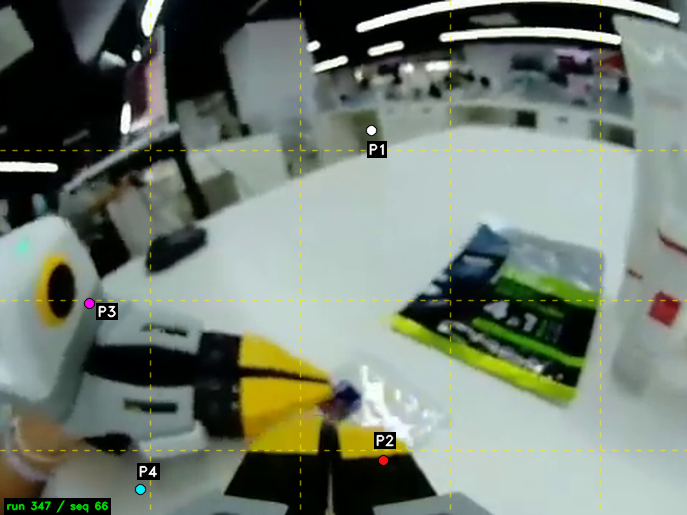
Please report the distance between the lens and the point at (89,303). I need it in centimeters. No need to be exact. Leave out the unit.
11

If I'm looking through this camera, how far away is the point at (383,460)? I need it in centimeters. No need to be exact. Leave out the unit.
8

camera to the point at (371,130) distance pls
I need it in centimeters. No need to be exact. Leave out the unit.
317

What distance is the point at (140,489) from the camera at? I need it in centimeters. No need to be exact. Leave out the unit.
11

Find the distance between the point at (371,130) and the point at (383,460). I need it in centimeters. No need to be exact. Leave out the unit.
343

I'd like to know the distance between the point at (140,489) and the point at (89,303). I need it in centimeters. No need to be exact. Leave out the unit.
11

